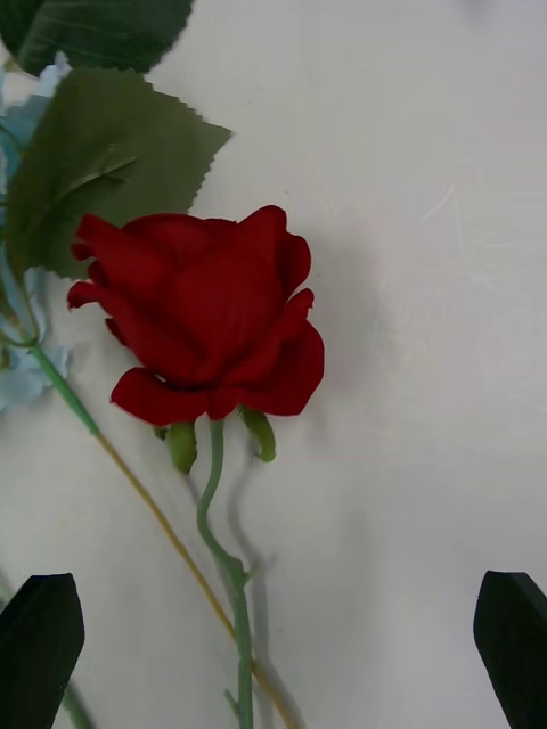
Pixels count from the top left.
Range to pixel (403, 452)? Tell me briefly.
Pixel (403, 452) is at a depth of 18.1 cm.
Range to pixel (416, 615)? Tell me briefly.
Pixel (416, 615) is at a depth of 18.2 cm.
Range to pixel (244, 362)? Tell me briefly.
Pixel (244, 362) is at a depth of 14.2 cm.
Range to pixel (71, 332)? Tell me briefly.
Pixel (71, 332) is at a depth of 20.8 cm.
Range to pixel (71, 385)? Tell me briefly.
Pixel (71, 385) is at a depth of 20.9 cm.
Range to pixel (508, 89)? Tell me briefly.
Pixel (508, 89) is at a depth of 17.0 cm.
